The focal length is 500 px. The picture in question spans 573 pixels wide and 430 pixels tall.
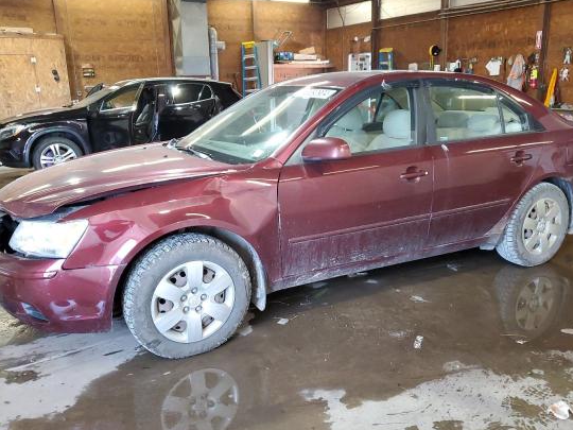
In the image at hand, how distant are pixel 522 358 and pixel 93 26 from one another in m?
12.4

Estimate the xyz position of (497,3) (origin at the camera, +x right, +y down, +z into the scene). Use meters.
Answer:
(4.32, -4.33, 10.17)

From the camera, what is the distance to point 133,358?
2.74 metres

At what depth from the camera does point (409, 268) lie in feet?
12.8

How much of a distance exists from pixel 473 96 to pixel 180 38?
33.3 feet

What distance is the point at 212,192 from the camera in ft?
8.61

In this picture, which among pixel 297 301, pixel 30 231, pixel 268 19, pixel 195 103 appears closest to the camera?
pixel 30 231

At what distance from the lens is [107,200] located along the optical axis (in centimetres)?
247

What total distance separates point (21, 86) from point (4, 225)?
31.6 ft

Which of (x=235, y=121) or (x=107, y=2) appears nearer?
(x=235, y=121)

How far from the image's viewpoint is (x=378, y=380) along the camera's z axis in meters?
2.46

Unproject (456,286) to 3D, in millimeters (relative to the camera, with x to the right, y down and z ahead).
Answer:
(1219, 509, 3547)

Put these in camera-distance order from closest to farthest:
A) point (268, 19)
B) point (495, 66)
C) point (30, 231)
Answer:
point (30, 231) < point (495, 66) < point (268, 19)

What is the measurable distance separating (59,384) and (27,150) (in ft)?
18.3

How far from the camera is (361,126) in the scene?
3.37 m

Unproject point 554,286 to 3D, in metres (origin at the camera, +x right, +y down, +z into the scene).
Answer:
(1.91, 0.51, 3.52)

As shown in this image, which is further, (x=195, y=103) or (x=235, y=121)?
(x=195, y=103)

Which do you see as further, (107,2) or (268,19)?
(268,19)

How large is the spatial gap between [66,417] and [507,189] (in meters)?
3.05

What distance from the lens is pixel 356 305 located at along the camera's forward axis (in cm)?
329

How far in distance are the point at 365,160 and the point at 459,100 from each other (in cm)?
108

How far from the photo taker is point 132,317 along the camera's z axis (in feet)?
8.30

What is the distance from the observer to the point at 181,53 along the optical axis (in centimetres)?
1241
